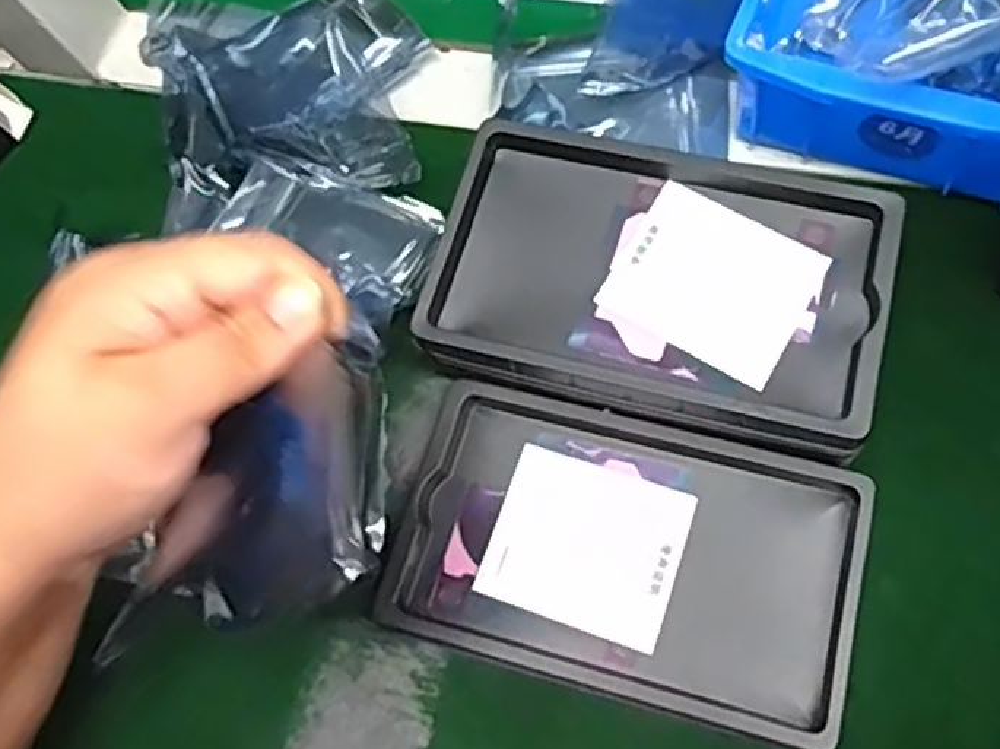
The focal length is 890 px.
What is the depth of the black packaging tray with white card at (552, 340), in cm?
31.9
